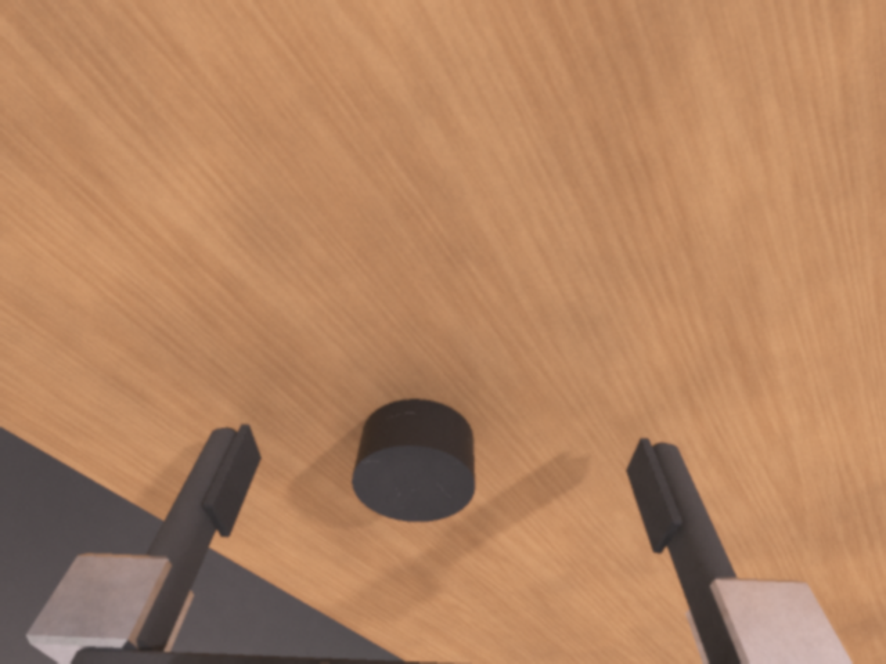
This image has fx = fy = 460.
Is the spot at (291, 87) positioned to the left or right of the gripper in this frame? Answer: left
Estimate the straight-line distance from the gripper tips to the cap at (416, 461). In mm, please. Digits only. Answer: 11
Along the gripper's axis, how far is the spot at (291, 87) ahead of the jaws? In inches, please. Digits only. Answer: 0.6
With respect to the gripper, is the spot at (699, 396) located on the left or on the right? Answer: right
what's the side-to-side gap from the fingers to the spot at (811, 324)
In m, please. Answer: right by 0.090
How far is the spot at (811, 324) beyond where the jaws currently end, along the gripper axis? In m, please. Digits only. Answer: 0.012
